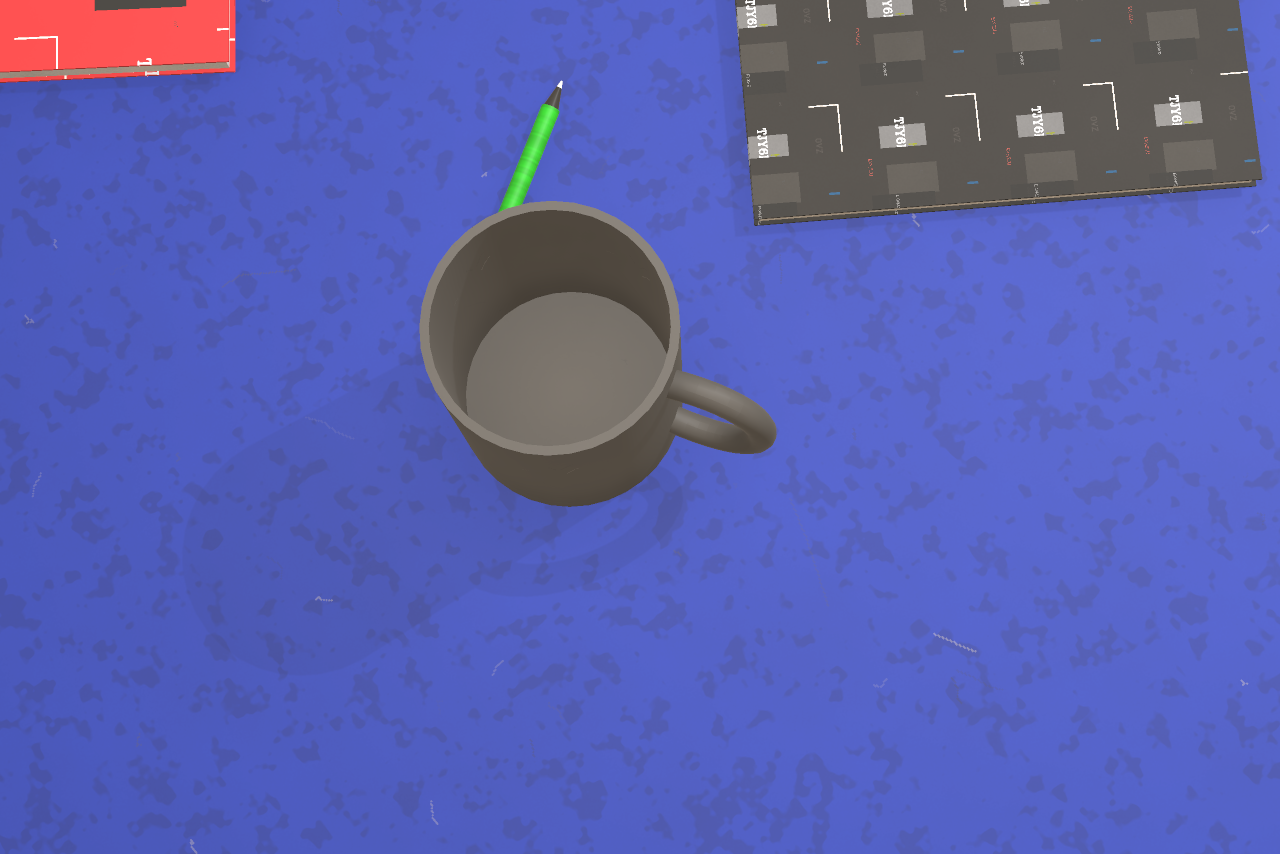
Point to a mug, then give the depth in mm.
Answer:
(569, 356), 775 mm

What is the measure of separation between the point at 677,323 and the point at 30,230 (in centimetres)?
27.8

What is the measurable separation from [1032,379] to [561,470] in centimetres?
19.2

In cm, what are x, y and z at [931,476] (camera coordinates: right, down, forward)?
(10.7, 1.8, 76.7)

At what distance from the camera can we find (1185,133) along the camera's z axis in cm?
77.8

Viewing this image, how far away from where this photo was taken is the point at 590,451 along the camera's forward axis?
664 millimetres

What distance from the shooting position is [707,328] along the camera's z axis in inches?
30.68

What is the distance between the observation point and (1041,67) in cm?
78.4

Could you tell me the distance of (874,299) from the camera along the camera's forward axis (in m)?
0.78

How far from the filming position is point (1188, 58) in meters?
0.78

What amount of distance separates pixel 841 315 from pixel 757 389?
0.04 m

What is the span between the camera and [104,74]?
0.80 metres

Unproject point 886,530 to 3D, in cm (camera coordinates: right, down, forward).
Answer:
(9.0, 3.8, 76.4)

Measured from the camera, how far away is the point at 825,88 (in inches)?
30.91

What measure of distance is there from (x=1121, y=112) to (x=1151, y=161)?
22mm
